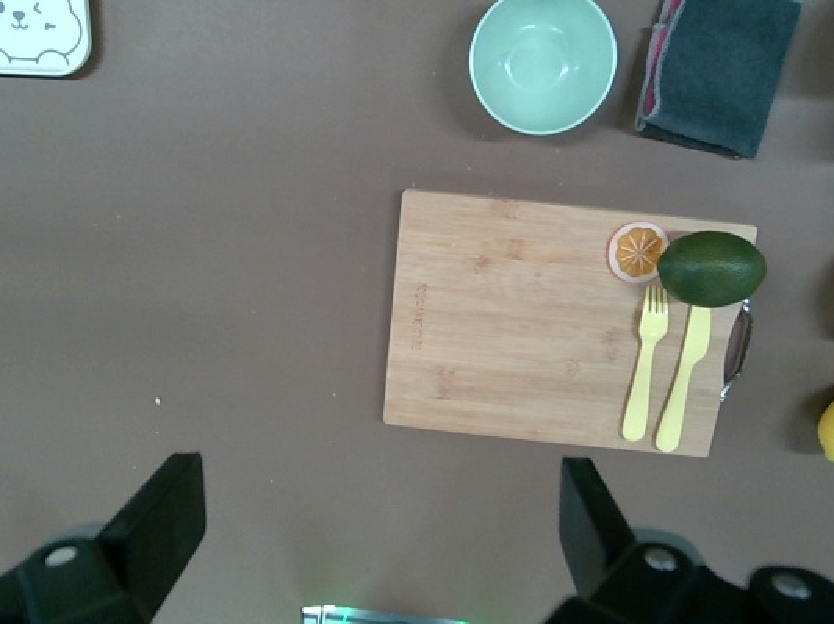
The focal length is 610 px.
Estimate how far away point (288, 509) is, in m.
0.655
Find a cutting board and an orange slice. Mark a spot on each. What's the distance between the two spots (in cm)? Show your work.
Cutting board: at (515, 343), depth ≈ 58.6 cm
Orange slice: at (637, 244), depth ≈ 55.5 cm
Difference in the image plane ≈ 14.4 cm
Depth difference = 58.6 − 55.5 = 3.1 cm
Total distance = √(difference in the image plane² + depth difference²) = √(14.4² + 3.1²) = 14.7 cm
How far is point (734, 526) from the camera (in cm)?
63.0
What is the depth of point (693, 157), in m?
0.554
